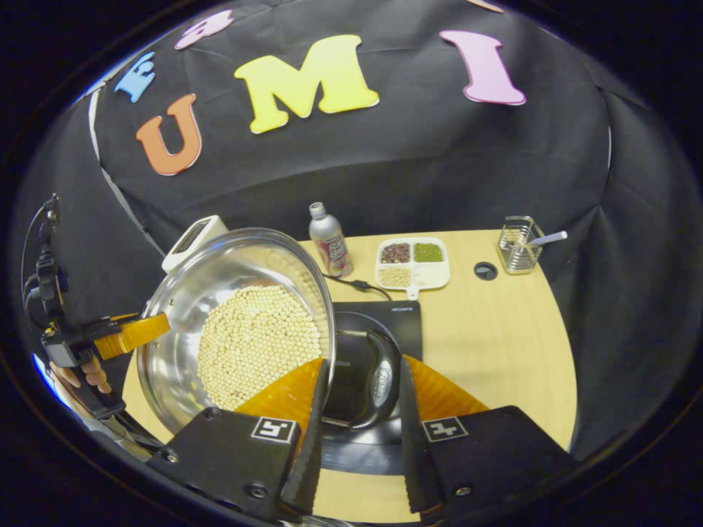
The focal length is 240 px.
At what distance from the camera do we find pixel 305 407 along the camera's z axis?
0.278 feet

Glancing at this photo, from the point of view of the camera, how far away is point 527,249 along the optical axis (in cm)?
37.5

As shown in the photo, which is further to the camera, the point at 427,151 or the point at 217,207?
the point at 217,207

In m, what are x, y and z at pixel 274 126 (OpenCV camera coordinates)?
(-0.204, -0.410, 0.501)

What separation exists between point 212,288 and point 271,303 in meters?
0.09

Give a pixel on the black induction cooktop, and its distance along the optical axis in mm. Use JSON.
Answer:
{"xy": [400, 319], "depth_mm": 370}

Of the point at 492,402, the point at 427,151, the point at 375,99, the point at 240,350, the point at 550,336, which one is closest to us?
the point at 240,350

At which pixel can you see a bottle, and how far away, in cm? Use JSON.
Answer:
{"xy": [329, 240], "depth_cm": 45.1}

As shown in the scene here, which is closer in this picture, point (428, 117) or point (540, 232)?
point (540, 232)

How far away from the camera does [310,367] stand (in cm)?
12.9

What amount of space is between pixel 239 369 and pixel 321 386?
0.15m

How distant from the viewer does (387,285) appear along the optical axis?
18.49 inches

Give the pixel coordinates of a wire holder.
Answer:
(521, 244)

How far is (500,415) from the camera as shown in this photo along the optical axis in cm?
5.9

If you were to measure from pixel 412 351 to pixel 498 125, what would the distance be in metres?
0.64

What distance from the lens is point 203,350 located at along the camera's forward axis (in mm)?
227

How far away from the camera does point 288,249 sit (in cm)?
19.6

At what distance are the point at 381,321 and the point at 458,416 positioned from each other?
31.0cm

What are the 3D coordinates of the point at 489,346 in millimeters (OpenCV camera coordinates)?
(236, 161, 331)

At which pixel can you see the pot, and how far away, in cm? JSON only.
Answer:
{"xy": [180, 321], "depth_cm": 23.8}

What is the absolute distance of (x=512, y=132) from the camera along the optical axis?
1.372ft
